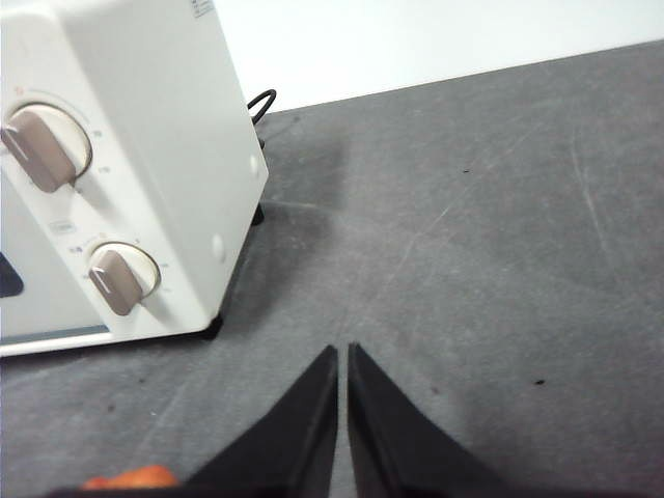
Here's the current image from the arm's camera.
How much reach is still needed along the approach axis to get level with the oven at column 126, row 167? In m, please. approx. 0.115 meters
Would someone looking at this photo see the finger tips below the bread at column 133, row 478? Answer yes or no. no
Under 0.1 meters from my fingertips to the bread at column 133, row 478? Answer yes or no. no
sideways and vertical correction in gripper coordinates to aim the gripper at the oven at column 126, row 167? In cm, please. left by 10.1 centimeters, then up by 2.7 centimeters
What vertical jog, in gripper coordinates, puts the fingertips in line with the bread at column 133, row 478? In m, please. down by 0.118 meters
